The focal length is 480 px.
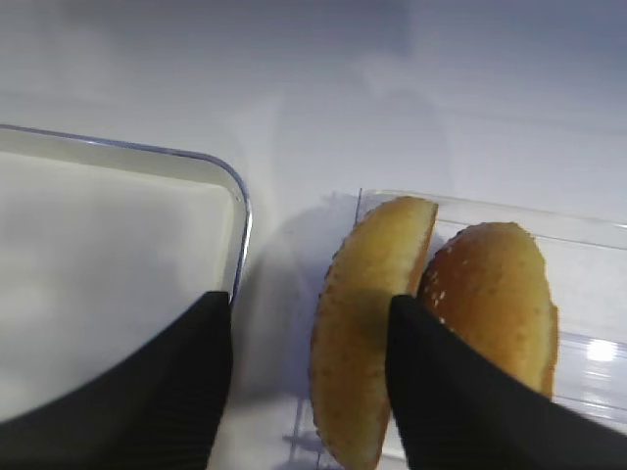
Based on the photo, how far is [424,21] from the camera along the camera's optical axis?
248 mm

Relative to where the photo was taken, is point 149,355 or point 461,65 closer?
point 149,355

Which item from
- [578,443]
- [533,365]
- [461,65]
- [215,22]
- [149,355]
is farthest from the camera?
[215,22]

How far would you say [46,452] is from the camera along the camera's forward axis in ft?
0.17

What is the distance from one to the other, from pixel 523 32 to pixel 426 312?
19.3 centimetres

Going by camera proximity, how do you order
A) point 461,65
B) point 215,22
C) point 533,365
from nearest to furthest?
point 533,365
point 461,65
point 215,22

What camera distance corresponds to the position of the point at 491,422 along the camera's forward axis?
0.212 feet

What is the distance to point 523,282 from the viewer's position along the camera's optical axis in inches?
5.41

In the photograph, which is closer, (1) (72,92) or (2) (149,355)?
(2) (149,355)

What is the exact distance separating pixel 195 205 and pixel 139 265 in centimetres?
4.4

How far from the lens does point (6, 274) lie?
0.26 meters

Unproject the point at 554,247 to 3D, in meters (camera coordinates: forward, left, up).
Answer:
(0.227, -0.112, -0.013)

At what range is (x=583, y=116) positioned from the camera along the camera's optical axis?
0.23m

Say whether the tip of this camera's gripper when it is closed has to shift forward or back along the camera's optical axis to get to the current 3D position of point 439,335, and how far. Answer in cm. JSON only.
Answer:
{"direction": "back", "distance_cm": 2.7}

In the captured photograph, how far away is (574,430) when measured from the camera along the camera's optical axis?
63 millimetres

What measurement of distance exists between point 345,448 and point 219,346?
61 mm

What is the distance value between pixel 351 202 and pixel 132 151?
0.377ft

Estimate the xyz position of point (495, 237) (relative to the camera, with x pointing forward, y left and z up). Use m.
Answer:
(0.156, -0.058, -0.006)

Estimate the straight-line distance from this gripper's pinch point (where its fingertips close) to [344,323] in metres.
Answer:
0.02

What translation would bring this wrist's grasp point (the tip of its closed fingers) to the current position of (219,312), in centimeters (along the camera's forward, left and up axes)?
(-1.7, 2.1, 0.5)

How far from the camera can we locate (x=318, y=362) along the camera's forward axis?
141 millimetres

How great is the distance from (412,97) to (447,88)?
17 mm

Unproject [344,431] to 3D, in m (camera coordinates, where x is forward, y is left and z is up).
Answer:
(0.139, -0.008, -0.061)

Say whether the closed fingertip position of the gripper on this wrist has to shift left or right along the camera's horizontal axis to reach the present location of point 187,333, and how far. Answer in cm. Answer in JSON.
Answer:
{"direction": "left", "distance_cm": 2.5}

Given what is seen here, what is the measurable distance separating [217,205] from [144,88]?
78 mm

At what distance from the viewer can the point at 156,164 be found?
0.834 ft

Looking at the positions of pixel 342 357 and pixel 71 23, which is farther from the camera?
pixel 71 23
